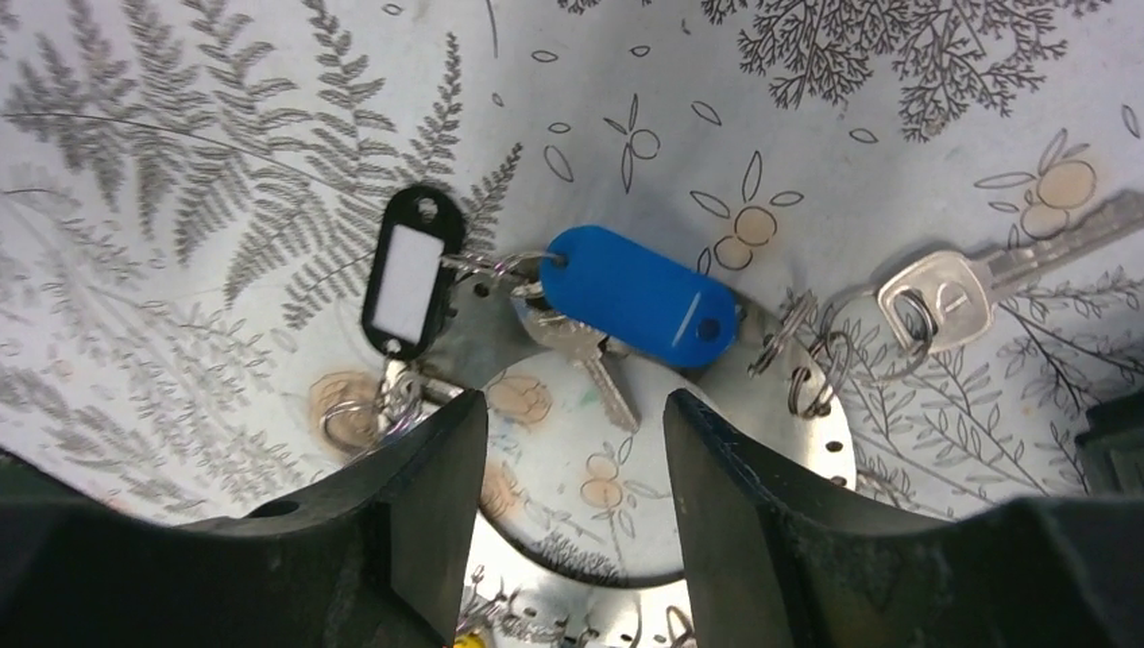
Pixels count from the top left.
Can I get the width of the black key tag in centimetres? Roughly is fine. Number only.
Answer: 2
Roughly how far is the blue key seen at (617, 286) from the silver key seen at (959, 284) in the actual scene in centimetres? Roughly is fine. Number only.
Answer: 8
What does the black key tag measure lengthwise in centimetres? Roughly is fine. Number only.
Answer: 5
